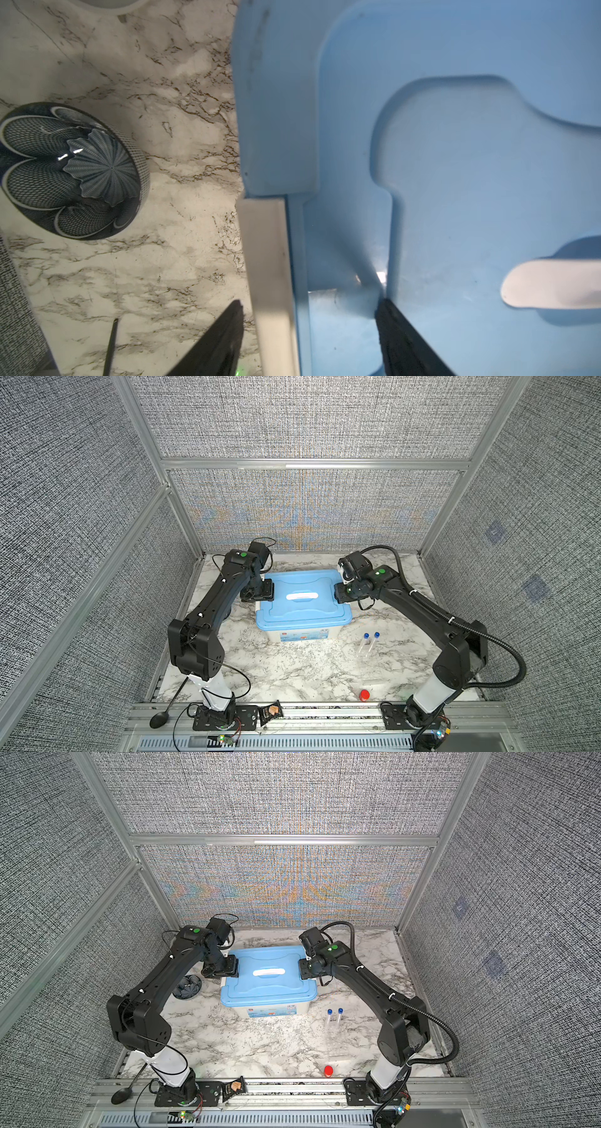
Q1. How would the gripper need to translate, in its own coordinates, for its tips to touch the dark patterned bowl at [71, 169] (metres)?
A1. 0.241 left, then 0.012 up, then 0.143 forward

